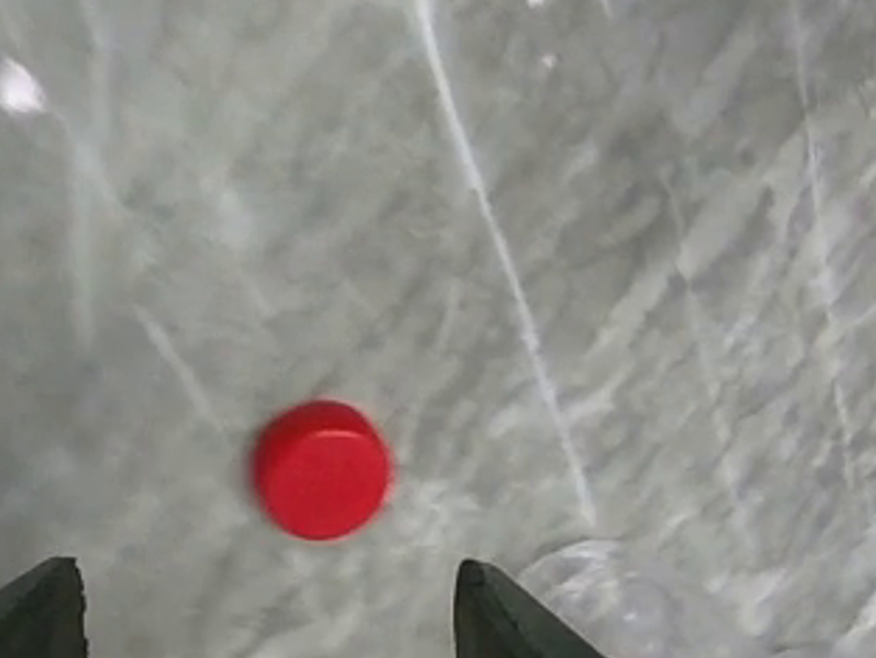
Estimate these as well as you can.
Q1. Set the gripper width for the red plastic cap at x=323, y=463: how wide is it? No need to be exact.
A1. 3 cm

Q2. How much distance separates the camera from the red plastic cap at x=323, y=463?
Options: 89 cm | 25 cm | 47 cm
A2. 25 cm

